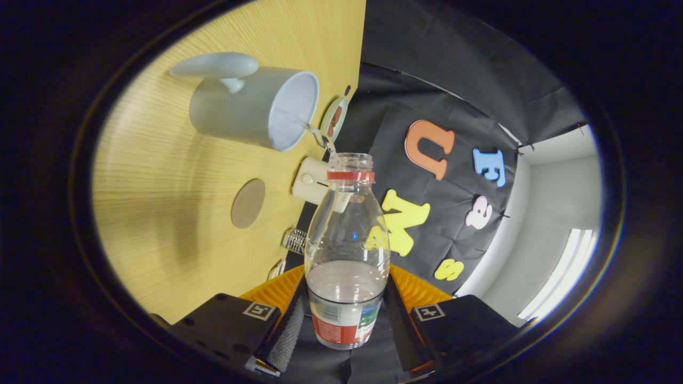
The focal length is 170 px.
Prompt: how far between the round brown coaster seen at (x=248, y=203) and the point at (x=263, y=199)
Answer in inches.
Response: 2 in.

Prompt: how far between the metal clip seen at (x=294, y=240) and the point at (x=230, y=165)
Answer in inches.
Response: 18 in.

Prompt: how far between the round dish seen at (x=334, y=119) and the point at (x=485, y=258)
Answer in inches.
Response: 64 in.

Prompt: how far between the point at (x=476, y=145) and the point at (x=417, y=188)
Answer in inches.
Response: 23 in.

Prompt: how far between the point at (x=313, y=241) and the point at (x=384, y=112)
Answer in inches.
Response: 36 in.

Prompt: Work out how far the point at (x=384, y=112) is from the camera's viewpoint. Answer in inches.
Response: 31 in.

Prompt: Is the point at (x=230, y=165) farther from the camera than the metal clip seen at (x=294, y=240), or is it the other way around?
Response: The metal clip seen at (x=294, y=240).

